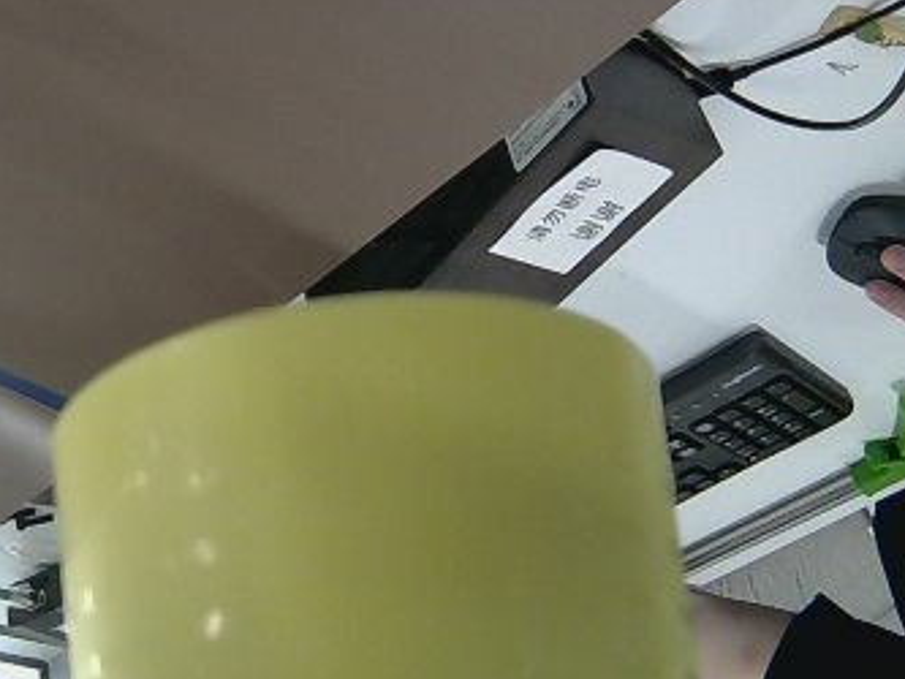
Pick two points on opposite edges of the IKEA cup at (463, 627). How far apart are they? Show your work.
Real size ≈ 5.8 cm
Edges: (73, 668), (686, 604)
Apparent size = sqrt((686 - 73)^2 + (668 - 604)^2) = 616 px
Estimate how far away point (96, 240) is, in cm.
51.0
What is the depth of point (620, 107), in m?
0.549
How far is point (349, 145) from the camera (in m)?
0.486
